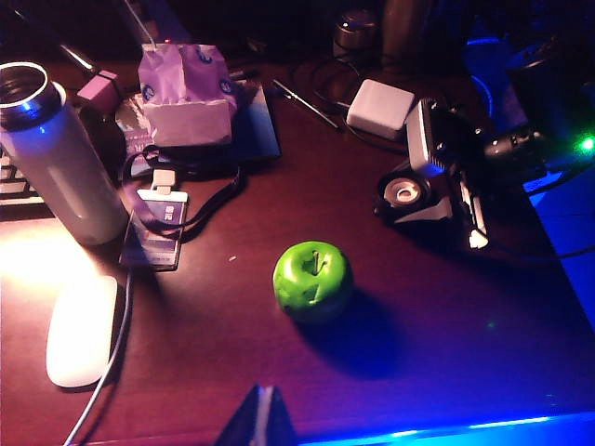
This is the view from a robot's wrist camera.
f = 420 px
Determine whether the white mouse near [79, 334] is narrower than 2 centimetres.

no

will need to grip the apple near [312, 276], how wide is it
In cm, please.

7.7 centimetres

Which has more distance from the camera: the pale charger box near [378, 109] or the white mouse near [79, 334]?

the pale charger box

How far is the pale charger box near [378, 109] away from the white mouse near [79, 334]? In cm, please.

45.4 centimetres

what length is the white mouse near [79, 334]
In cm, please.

11.0 centimetres

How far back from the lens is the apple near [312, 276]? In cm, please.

39.9 centimetres

